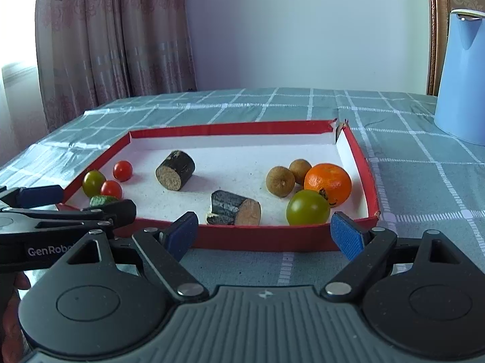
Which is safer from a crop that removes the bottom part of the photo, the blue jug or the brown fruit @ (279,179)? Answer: the blue jug
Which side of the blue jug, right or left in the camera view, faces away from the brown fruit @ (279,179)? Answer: right
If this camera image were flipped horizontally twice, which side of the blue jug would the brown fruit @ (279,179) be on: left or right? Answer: left
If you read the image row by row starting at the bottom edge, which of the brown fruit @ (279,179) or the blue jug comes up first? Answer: the brown fruit
